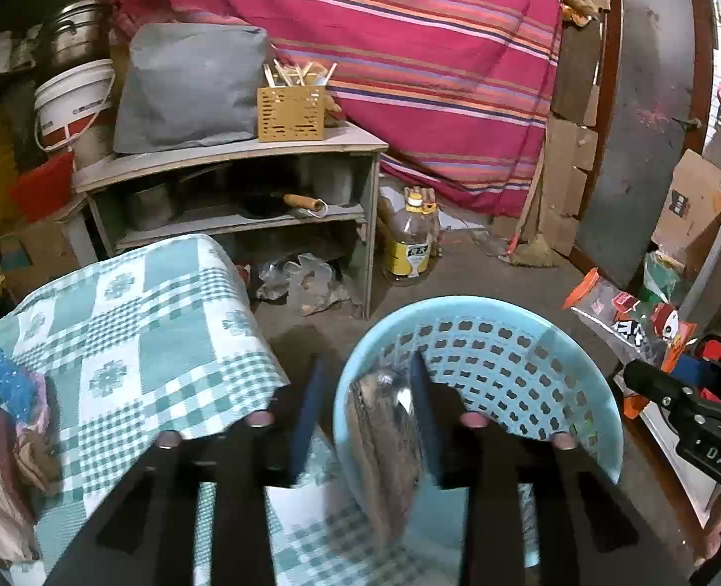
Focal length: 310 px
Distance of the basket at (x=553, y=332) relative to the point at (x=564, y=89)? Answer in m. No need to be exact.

approx 1.51 m

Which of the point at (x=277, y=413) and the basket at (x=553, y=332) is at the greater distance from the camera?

The basket at (x=553, y=332) is more distant.

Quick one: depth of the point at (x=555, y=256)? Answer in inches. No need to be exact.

I'd say 54 in.

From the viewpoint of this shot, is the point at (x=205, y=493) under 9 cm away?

No

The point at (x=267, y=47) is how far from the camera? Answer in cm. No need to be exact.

It's about 53 cm away.

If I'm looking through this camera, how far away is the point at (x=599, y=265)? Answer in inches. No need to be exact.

About 48 in from the camera.

